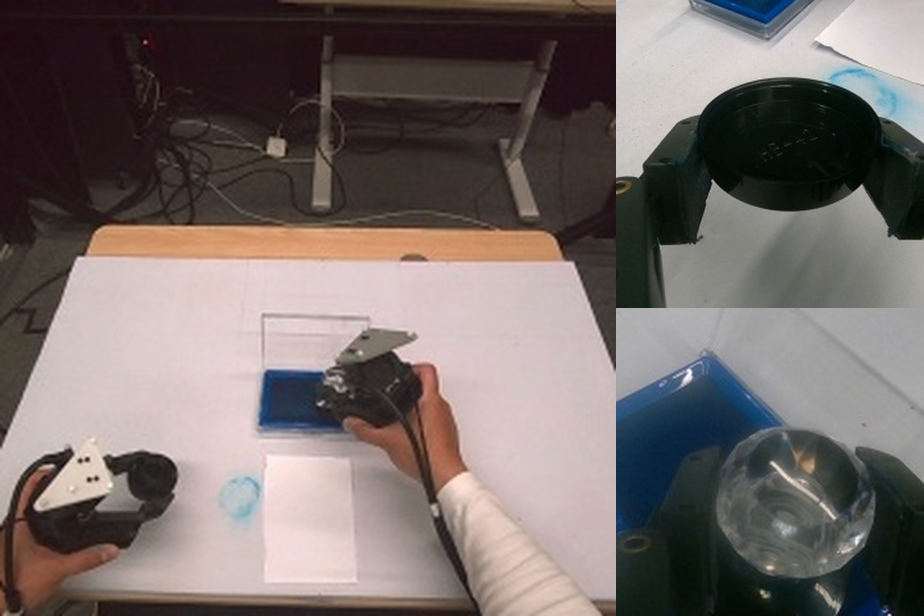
(1) What depth would a depth sensor at the camera report for the stamp at column 793, row 490 in m?
Solution: It's about 0.086 meters away.
(2) What distance separates pixel column 894, row 447 from the camera in m?
Solution: Estimated at 0.191 meters.
(3) which one is more distant pixel column 829, row 499 or pixel column 755, row 407
Solution: That would be pixel column 755, row 407.
(4) Say how much deeper pixel column 674, row 371 sits than pixel column 618, row 463. In m, please.
Solution: Estimated 0.028 meters.
(5) Which is the more distant of pixel column 770, row 449 and pixel column 652, row 467?
Solution: Pixel column 652, row 467.
(6) What's the 3D distance pixel column 829, row 499 to the stamp at column 793, row 490 in m?
Solution: About 0.008 meters apart.
(7) From pixel column 618, row 463, how far is pixel column 770, row 449 in m?
Solution: roughly 0.086 meters
(8) How far do you reckon pixel column 674, row 371 is from pixel column 652, row 467 in m?
Solution: Estimated: 0.051 meters.
